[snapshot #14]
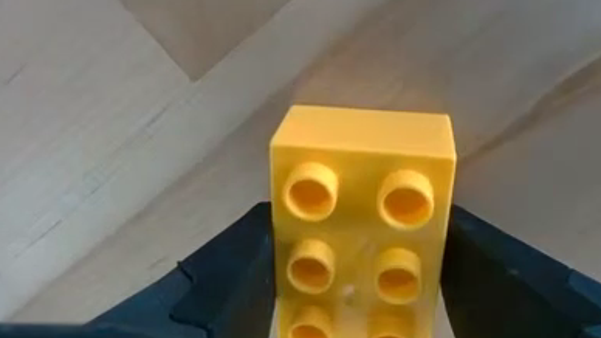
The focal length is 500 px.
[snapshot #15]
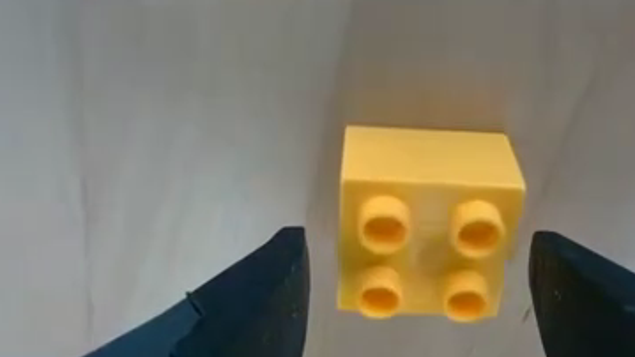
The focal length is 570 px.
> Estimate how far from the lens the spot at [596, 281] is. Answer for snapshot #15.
7.8 centimeters
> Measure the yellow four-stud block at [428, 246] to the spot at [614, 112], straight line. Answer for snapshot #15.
4.6 centimeters
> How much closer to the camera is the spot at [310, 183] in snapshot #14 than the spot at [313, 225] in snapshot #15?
4.3 centimeters
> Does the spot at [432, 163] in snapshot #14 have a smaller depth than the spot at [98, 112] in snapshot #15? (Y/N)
Y
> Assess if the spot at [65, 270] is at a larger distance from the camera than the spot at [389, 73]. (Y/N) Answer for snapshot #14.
Y
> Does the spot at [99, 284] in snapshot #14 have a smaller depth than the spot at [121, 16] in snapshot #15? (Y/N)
N
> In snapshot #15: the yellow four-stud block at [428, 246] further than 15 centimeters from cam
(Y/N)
N
